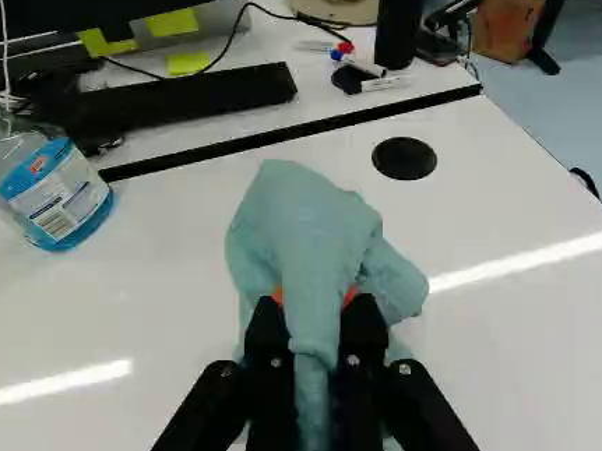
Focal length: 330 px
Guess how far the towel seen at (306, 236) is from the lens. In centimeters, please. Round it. 17 centimeters from the camera.
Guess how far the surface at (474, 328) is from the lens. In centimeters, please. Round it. 32 centimeters from the camera.
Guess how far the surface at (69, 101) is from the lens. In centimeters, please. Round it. 58 centimeters from the camera.
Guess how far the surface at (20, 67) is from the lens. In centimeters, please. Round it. 70 centimeters from the camera.
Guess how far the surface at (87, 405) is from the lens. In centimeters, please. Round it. 31 centimeters from the camera.
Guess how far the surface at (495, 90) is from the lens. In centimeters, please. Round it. 180 centimeters from the camera.
